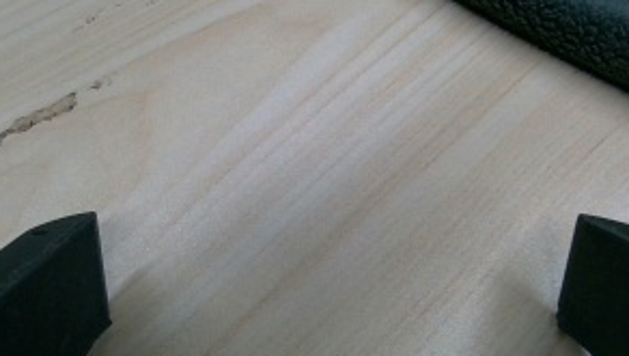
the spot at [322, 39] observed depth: 0.134 m
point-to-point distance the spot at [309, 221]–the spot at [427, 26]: 0.070 m
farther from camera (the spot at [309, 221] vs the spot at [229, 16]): The spot at [229, 16]
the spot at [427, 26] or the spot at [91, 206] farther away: The spot at [427, 26]
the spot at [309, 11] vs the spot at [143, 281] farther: The spot at [309, 11]
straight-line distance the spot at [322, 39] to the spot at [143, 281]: 0.081 m
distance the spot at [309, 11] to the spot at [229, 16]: 0.023 m
